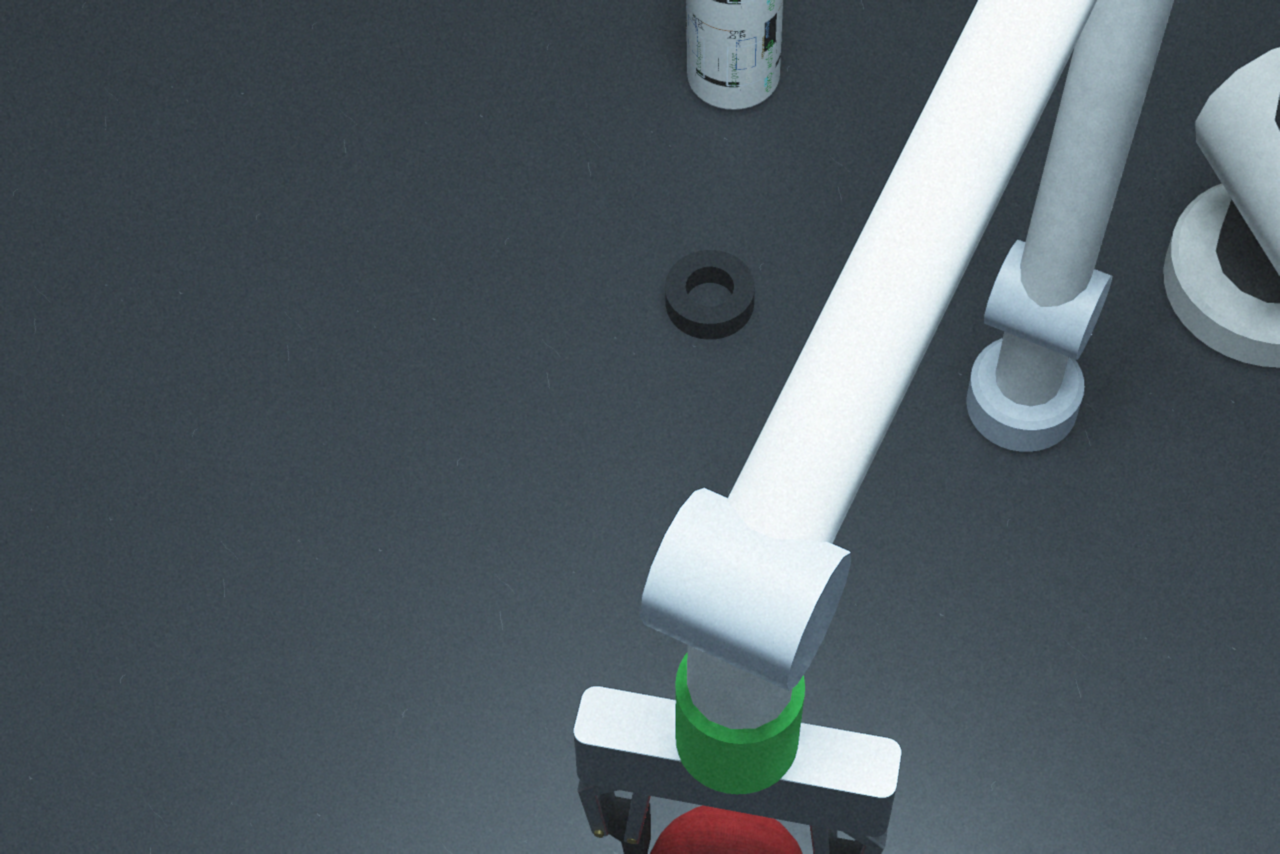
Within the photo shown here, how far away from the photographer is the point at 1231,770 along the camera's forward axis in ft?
3.94

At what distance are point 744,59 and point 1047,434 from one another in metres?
0.34

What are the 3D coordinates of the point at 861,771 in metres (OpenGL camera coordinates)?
(0.090, -0.139, -0.836)

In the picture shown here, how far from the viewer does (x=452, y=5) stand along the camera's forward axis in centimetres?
152.2

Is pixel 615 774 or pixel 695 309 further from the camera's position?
pixel 695 309

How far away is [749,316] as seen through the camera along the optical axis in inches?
53.90

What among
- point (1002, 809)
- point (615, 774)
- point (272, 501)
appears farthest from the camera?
point (272, 501)

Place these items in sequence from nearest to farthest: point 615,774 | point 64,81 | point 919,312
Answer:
point 919,312, point 615,774, point 64,81

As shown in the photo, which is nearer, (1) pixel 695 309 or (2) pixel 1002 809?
(2) pixel 1002 809

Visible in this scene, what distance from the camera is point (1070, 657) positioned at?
124.0 centimetres

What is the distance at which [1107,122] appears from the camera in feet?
3.52

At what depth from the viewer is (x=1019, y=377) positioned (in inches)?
49.90

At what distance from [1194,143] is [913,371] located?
2.475ft

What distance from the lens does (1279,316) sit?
131.9 cm

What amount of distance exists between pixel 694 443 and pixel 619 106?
0.928 feet

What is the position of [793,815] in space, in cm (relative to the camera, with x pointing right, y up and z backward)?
(6.4, -16.2, -85.9)

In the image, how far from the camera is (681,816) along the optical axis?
95.0 cm

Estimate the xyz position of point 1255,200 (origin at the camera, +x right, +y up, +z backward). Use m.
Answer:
(0.370, 0.136, -1.241)

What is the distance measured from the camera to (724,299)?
54.36 inches

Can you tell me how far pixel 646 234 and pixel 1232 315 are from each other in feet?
1.28

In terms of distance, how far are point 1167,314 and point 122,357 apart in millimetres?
693

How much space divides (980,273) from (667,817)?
43.5 cm

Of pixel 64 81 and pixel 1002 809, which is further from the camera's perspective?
pixel 64 81
